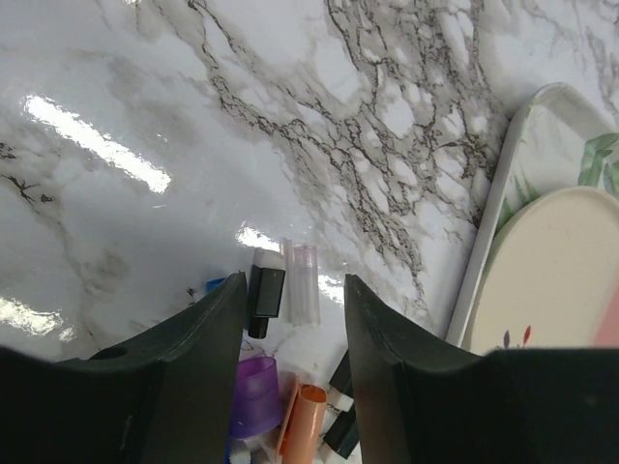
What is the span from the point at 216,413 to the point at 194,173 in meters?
0.101

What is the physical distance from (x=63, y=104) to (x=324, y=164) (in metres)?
0.114

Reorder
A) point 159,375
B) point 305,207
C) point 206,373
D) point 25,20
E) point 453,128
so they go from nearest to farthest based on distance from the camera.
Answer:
point 159,375
point 206,373
point 25,20
point 305,207
point 453,128

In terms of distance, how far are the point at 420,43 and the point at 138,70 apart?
0.507 feet

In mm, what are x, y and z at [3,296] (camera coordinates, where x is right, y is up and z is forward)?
(-113, -22, 136)

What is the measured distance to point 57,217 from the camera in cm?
14.2

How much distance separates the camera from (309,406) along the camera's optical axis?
0.585ft

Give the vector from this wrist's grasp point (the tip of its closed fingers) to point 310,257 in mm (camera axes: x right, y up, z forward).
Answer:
(6, 8, 45)

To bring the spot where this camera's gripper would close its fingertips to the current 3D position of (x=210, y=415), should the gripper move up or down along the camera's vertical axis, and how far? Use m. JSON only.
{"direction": "down", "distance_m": 0.028}

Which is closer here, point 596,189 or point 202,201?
point 202,201

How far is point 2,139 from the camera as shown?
0.437 feet

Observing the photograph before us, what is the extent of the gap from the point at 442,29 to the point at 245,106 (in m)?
0.136

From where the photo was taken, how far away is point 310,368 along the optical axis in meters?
0.199

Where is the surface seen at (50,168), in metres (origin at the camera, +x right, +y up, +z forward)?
(-0.098, 0.025, 0.140)

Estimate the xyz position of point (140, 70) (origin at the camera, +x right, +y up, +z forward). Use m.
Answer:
(-0.069, 0.067, 0.152)

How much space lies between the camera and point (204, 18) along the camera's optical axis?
16.2cm

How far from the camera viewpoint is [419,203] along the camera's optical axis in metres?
0.226

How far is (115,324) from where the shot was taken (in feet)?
0.507

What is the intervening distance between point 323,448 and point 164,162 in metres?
0.169

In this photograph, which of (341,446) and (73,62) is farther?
(341,446)

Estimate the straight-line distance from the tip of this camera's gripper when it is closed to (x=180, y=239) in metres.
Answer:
0.056

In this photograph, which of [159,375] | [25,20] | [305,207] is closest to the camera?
[159,375]

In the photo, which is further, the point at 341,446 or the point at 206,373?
the point at 341,446

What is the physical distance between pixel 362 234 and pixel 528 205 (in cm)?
12.5

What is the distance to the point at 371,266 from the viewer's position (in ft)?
0.697

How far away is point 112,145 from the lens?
0.149 metres

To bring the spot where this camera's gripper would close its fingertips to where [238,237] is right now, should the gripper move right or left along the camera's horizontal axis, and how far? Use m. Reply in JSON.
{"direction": "left", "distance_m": 0.028}
